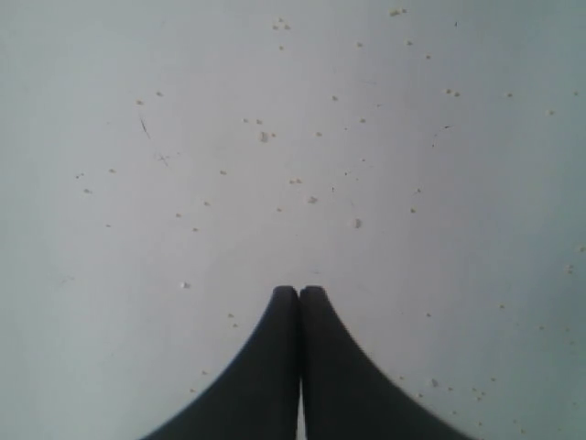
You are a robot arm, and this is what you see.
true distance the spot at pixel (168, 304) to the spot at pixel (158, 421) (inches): 2.4
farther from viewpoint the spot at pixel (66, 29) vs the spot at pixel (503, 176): spot at pixel (503, 176)
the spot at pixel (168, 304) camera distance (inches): 8.4
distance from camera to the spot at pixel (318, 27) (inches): 7.8
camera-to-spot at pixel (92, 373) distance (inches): 8.4
